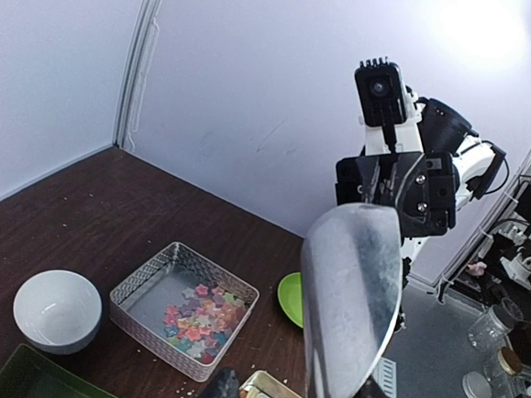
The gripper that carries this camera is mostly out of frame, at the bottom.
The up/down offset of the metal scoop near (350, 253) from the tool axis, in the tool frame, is 1.1 inches up.
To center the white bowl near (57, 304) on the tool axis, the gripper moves 12.6 inches left and 6.0 inches down.
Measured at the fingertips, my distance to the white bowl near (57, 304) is 15.8 inches.
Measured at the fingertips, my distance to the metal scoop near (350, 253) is 2.0 inches.
